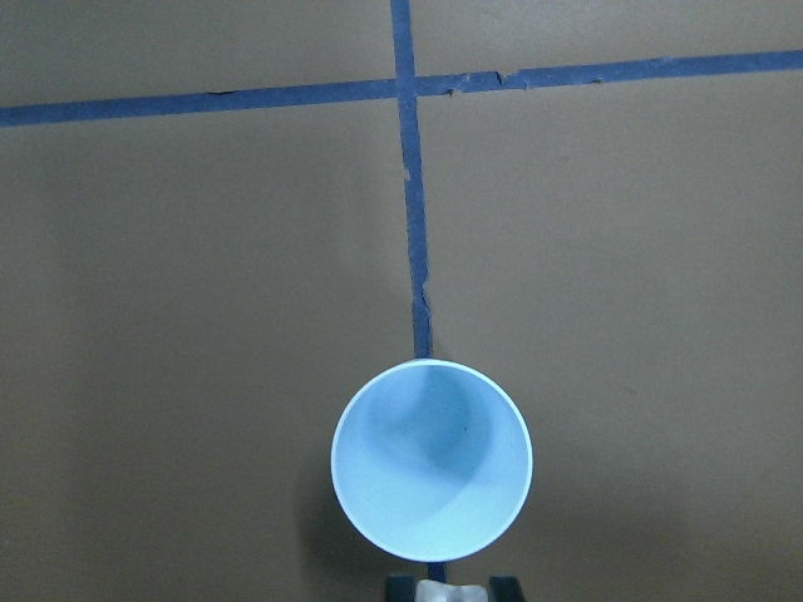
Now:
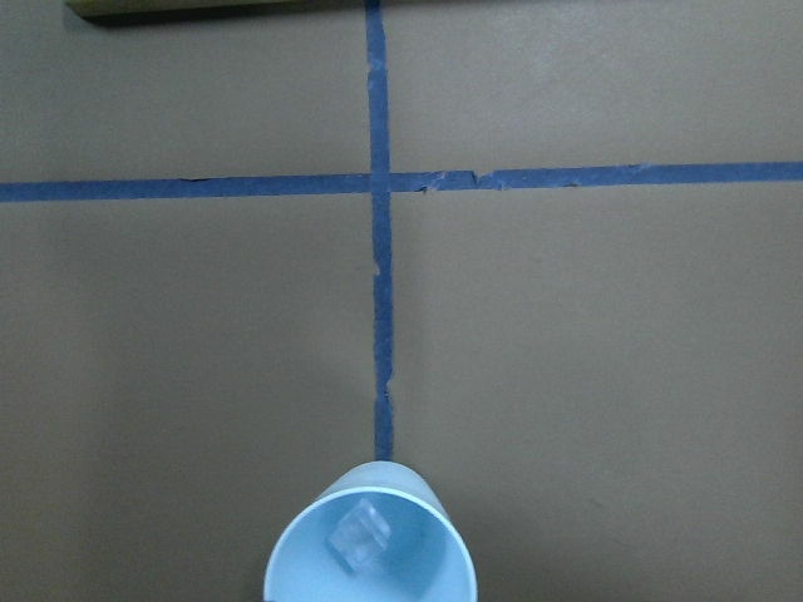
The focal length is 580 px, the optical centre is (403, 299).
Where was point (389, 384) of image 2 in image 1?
[425, 286]
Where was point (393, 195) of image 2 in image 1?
[419, 99]
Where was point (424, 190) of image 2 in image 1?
[450, 92]
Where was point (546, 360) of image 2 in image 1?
[576, 255]
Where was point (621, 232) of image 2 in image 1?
[646, 126]
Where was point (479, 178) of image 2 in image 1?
[504, 78]
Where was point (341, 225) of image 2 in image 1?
[370, 131]
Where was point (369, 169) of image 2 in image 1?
[394, 74]
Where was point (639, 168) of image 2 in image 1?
[661, 61]
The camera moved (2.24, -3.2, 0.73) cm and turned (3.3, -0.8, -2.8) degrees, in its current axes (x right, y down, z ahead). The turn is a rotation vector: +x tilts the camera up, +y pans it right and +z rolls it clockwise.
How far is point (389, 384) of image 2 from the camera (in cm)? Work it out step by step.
Same point in image 1: (425, 286)
Lens distortion: small
Corrected for the turn = (425, 286) rotated by (-3.3, 0.8, 2.8) degrees = (433, 321)
Parallax in y = 321 - 384 = -63 px
Pixels from centre = 321 - 299 = 22 px
Depth = (focal length · move down - pixels from centre · move ahead) / parallax = (580 · (-3.2) - 22 · 0.73) / (-63) = (-1856 - 16.06) / (-63) = -1872.06 / (-63) = 29.7 cm
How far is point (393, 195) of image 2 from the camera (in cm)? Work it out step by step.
Same point in image 1: (419, 99)
Lens distortion: small
Corrected for the turn = (419, 99) rotated by (-3.3, 0.8, 2.8) degrees = (436, 137)
Parallax in y = 137 - 195 = -58 px
Pixels from centre = 137 - 299 = -162 px
Depth = (focal length · move down - pixels from centre · move ahead) / parallax = (580 · (-3.2) - (-162) · 0.73) / (-58) = (-1856 - (-118.26)) / (-58) = -1737.74 / (-58) = 30.0 cm
